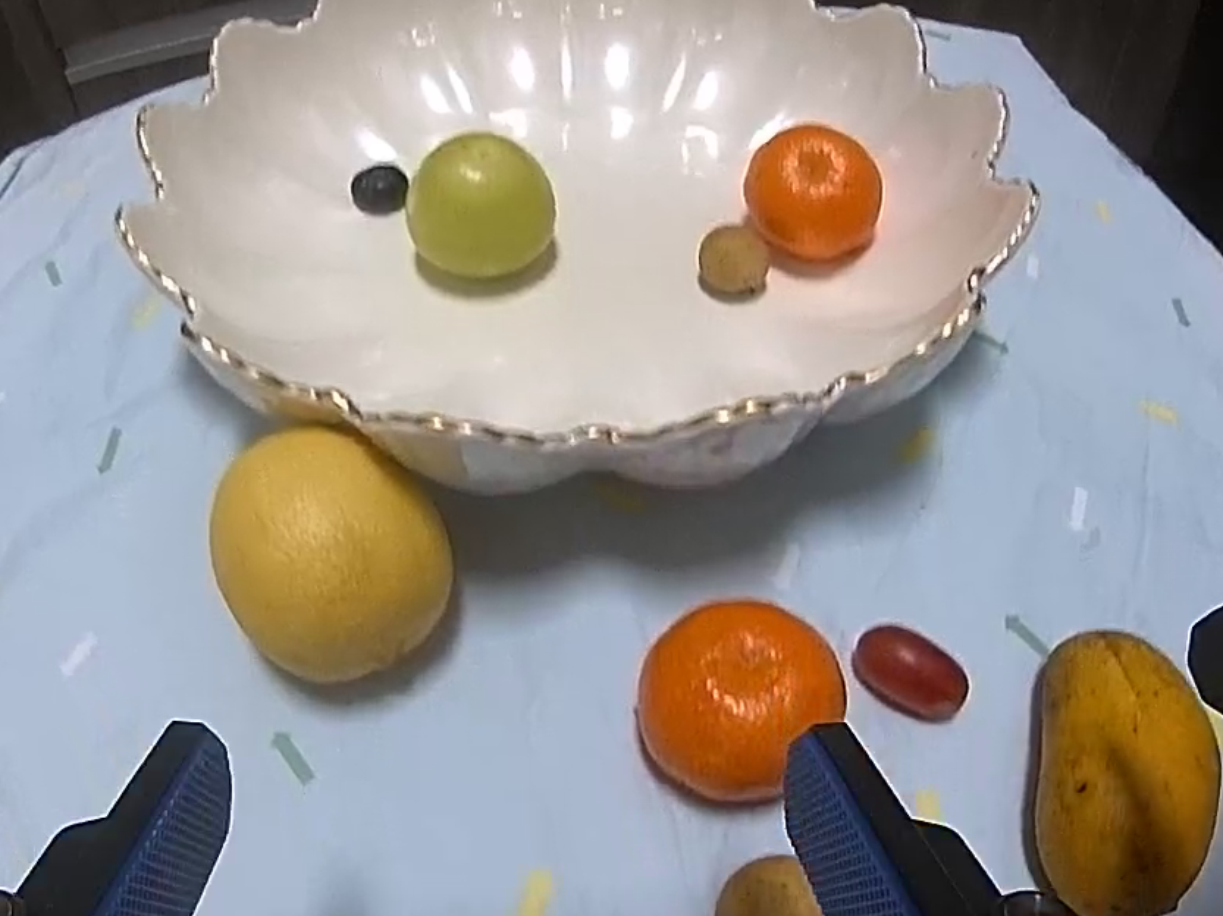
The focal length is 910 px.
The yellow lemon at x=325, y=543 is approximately two inches in width.
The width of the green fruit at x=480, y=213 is two inches.
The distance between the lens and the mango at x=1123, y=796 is six inches.
